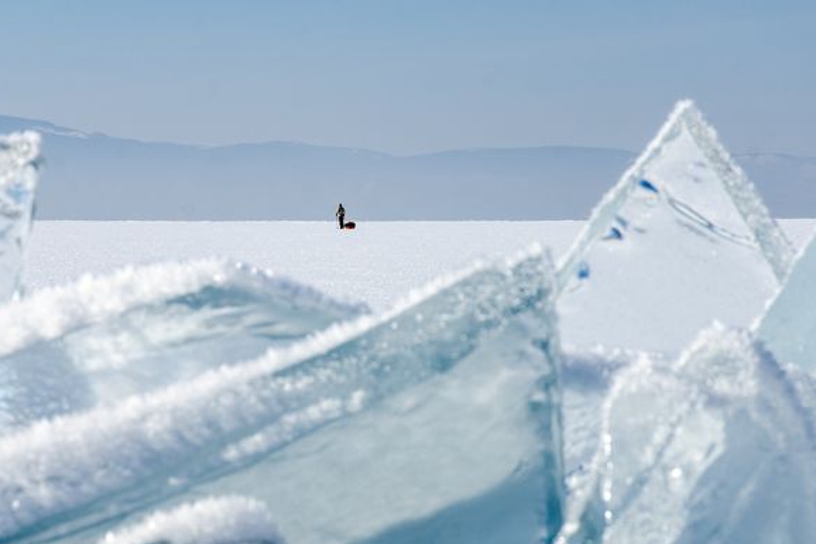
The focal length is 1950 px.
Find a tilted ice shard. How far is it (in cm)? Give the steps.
Location: (672, 247)
Edges: (588, 346), (737, 168)
Size in pixels = √((737 - 588)² + (346 - 168)²) = 232 px
Actual size ≈ 45.0 cm
Distance from the camera = focal length × actual size / size in pixels = 1950 × 45.0 / 232 = 378.2 cm
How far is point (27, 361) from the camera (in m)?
3.518
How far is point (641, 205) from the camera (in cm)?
377.0
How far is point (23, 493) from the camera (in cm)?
336.4
